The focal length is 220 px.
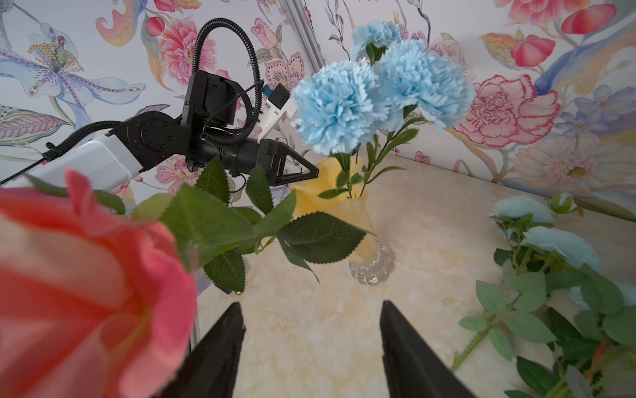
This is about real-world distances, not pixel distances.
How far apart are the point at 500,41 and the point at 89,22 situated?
0.728 meters

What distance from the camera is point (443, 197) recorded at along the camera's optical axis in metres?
0.498

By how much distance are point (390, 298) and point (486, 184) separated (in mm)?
305

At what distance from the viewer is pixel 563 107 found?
0.311 metres

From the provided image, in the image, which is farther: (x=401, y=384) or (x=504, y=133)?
(x=504, y=133)

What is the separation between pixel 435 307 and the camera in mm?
366

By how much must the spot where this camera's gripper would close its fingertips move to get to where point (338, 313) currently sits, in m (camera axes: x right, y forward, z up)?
(0.054, 0.340, -0.174)

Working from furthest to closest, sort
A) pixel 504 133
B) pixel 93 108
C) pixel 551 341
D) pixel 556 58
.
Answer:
1. pixel 93 108
2. pixel 504 133
3. pixel 556 58
4. pixel 551 341

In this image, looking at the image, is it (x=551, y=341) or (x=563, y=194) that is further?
(x=563, y=194)

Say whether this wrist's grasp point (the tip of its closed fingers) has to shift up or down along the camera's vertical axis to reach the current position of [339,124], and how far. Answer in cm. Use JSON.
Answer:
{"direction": "up", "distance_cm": 10.2}

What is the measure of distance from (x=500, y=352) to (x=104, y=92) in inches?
32.13

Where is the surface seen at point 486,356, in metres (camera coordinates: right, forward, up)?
(0.240, 0.302, -0.210)

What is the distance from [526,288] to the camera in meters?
0.278

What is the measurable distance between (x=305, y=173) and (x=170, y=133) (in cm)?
19.3

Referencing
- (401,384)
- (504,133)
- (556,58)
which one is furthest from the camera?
(504,133)

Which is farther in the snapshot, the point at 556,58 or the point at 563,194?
the point at 563,194

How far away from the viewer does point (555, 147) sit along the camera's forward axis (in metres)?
0.348

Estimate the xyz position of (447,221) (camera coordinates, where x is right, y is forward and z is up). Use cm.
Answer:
(28.0, 45.6, -5.8)

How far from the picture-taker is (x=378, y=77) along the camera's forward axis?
0.185 metres

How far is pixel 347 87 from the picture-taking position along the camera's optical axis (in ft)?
0.597

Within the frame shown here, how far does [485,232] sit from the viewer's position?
0.408 m

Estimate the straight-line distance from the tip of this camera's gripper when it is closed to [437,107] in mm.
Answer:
179

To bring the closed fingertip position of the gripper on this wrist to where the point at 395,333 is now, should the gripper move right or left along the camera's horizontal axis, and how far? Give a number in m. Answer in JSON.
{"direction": "right", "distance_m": 0.030}

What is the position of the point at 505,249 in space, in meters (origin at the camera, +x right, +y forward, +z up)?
(0.330, 0.375, -0.092)

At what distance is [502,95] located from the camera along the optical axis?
0.358m

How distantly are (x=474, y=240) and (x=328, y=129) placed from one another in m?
0.385

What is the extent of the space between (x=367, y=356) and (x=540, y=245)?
298mm
